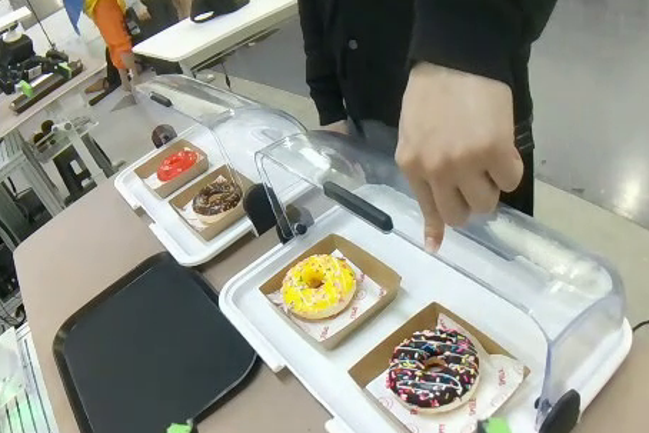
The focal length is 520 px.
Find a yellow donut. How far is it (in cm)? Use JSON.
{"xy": [319, 285], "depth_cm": 61.5}
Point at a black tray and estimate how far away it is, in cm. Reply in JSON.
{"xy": [150, 356], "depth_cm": 66.8}
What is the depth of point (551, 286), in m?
0.35
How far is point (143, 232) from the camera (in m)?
0.89
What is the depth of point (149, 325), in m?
0.71
